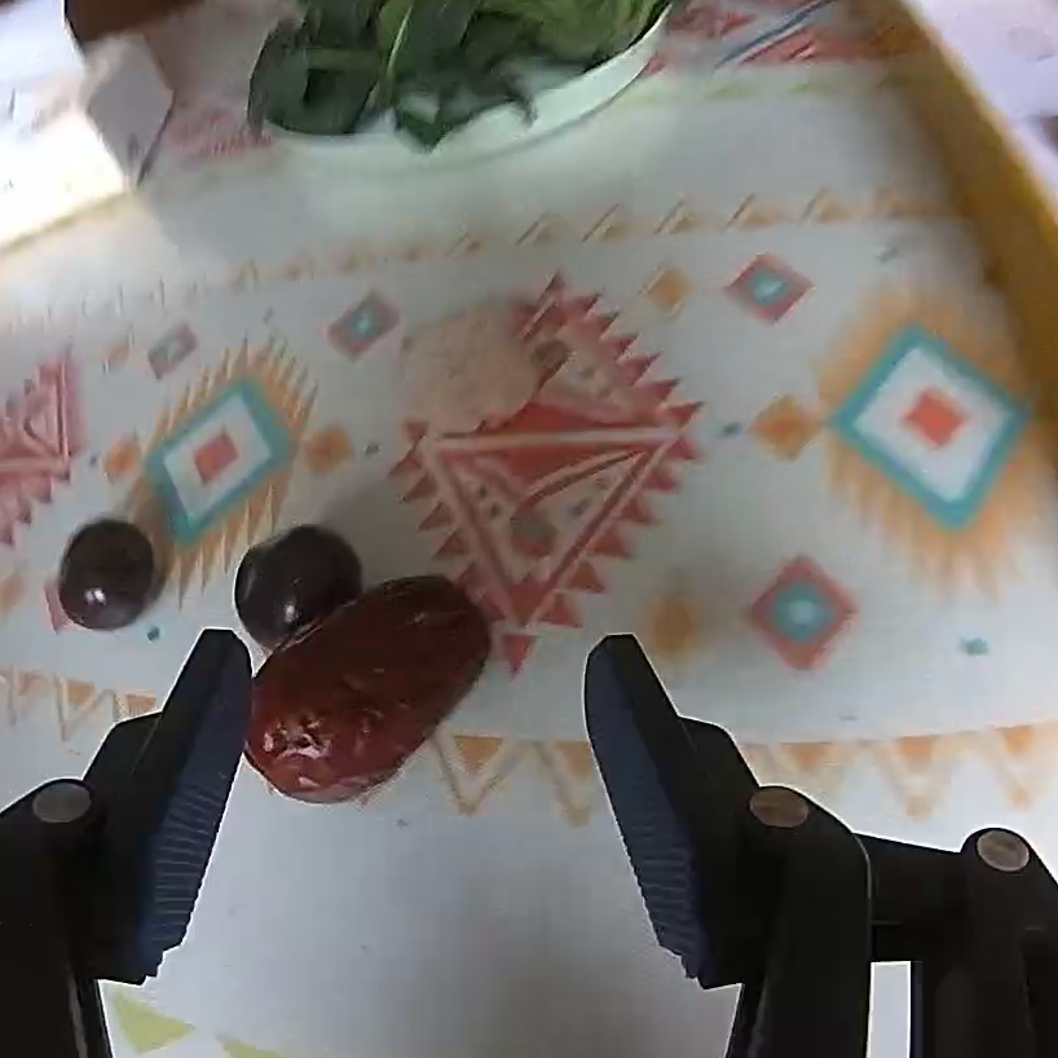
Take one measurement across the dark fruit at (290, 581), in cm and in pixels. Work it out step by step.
Real span ≈ 2.6 cm
Endpoints: (238, 613), (348, 546)
Apparent span = sqrt((348 - 238)^2 + (613 - 546)^2) = 129 px
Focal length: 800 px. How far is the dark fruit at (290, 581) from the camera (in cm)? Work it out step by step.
Depth = focal length * real span / apparent span = 800 * 2.6 / 129 = 16.1 cm
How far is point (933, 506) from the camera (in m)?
0.138
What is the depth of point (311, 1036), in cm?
11.7
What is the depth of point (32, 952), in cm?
5.0
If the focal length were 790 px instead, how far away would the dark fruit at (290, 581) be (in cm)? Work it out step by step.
Depth = focal length * real span / apparent span = 790 * 2.6 / 129 = 15.9 cm
